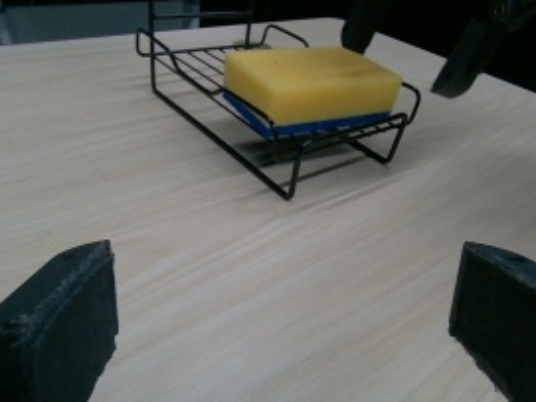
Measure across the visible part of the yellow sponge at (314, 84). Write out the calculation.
Physical span ≈ 12.5 cm
Endpoints: (226, 88), (400, 82)
Apparent span = √((400 − 226)² + (88 − 82)²) = 174 px
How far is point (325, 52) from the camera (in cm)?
32.0
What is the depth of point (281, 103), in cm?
26.9
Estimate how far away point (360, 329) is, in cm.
21.5
